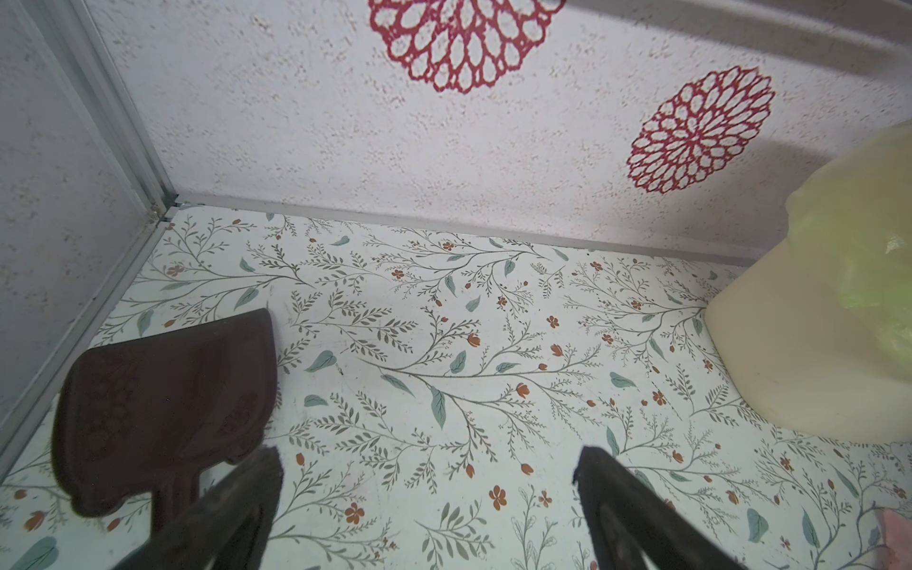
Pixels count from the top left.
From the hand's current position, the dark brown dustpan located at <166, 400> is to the left.
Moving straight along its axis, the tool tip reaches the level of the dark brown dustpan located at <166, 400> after 15 cm.
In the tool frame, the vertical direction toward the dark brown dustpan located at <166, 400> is down.
